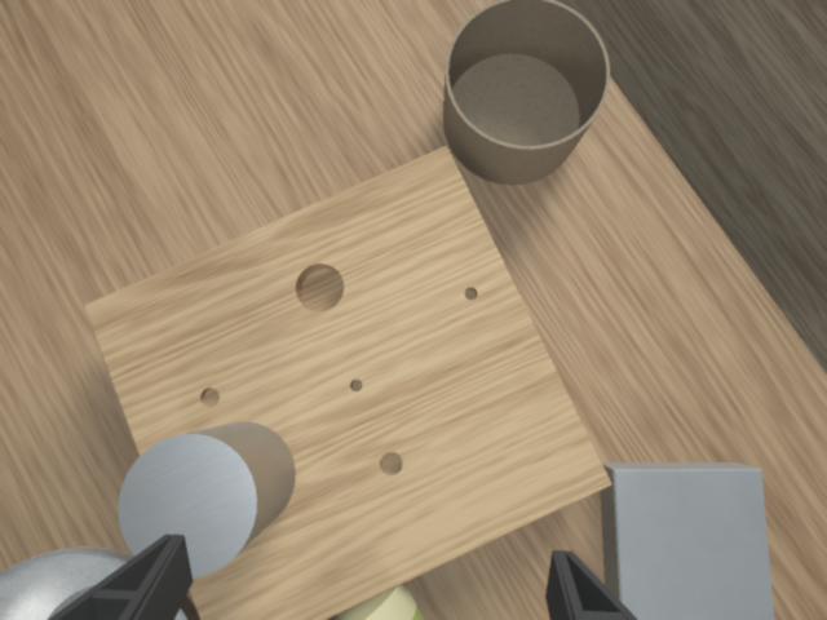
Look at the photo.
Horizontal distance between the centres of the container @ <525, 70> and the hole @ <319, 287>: 147 mm
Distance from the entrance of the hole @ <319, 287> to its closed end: 12 mm
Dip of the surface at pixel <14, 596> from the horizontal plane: 47 deg
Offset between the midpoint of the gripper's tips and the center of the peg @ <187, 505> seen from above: 74 mm
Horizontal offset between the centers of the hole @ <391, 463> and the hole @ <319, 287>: 90 mm
